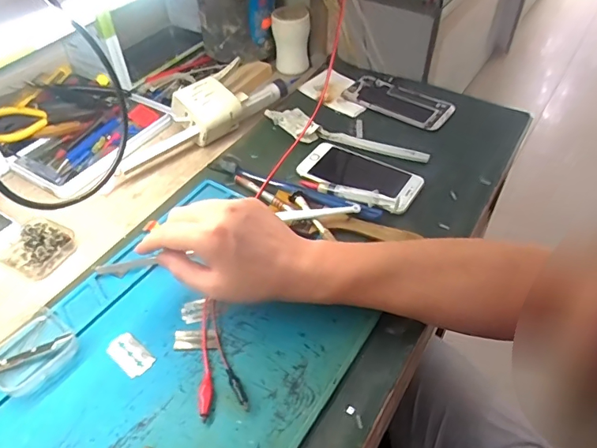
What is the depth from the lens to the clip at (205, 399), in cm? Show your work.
Opposite edges: (205, 372), (205, 420)
Actual size across the line of sight ≈ 3.7 cm
Size in pixels = 420 − 372 = 48 px
Focal length ≈ 480 px
Distance = focal length × actual size ÷ size in pixels = 480 × 3.7 ÷ 48 = 37.0 cm
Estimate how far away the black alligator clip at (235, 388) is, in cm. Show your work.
Opposite edges: (227, 368), (248, 409)
Actual size across the line of sight ≈ 3.6 cm
Size in pixels = √((248 − 227)² + (409 − 368)²) = 46 px
Distance = focal length × actual size ÷ size in pixels = 480 × 3.6 ÷ 46 = 37.6 cm
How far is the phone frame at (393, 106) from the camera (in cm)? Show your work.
Opposite edges: (353, 84), (448, 119)
Actual size across the line of sight ≈ 13.8 cm
Size in pixels = √((448 − 353)² + (119 − 84)²) = 101 px
Distance = focal length × actual size ÷ size in pixels = 480 × 13.8 ÷ 101 = 65.6 cm
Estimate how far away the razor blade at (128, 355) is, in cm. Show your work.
Opposite edges: (114, 338), (146, 371)
Actual size across the line of sight ≈ 3.8 cm
Size in pixels = √((146 − 114)² + (371 − 338)²) = 46 px
Distance = focal length × actual size ÷ size in pixels = 480 × 3.8 ÷ 46 = 39.7 cm
